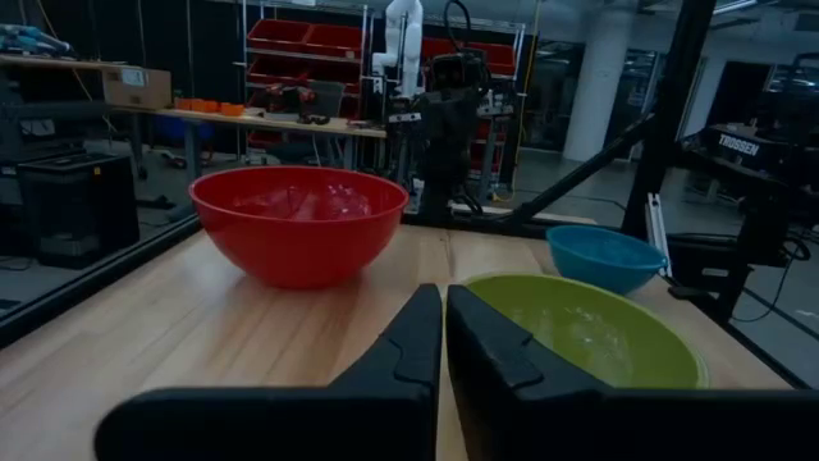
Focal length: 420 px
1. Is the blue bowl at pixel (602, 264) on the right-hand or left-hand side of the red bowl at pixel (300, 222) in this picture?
right
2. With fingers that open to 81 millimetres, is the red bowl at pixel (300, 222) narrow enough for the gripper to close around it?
nope
